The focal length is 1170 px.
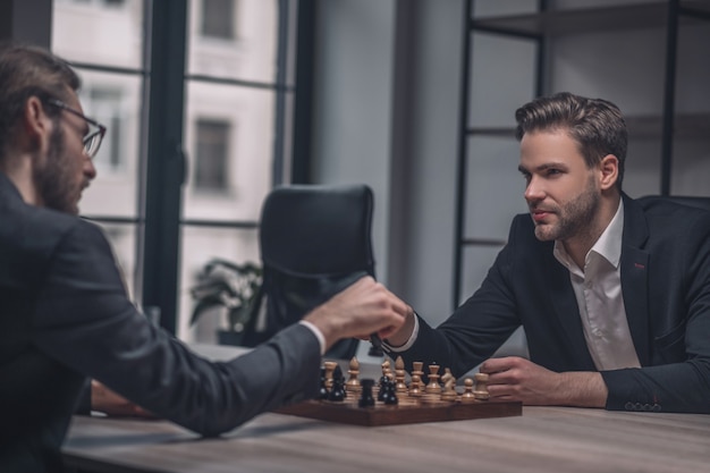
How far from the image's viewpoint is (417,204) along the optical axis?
18.3ft

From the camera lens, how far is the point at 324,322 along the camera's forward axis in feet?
6.16

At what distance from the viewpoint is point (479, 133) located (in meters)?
5.00

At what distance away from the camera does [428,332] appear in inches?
103

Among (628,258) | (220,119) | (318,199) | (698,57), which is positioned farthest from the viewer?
(220,119)

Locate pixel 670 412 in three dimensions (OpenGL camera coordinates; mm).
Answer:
(635, -354, -2344)

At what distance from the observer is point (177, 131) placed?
5.19 metres

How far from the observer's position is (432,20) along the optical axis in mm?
5543

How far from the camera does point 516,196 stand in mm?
5281

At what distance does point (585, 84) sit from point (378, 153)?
3.47ft

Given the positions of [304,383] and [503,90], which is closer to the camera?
[304,383]

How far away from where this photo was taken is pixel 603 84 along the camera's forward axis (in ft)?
16.5

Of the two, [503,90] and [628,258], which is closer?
[628,258]

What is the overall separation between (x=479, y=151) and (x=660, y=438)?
3551 millimetres

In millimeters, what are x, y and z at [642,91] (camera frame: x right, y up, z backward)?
(1211, 611, -4906)

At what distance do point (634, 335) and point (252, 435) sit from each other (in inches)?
45.7

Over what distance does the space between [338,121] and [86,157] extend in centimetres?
393

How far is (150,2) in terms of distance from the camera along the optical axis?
5.20 meters

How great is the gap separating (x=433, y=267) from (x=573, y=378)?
319cm

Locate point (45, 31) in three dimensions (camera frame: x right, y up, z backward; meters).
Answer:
(-1.20, 0.79, -4.51)

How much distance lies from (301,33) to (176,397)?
4.34 m

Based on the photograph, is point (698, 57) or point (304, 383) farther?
point (698, 57)

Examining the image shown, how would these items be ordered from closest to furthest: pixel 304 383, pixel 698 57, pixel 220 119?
pixel 304 383, pixel 698 57, pixel 220 119
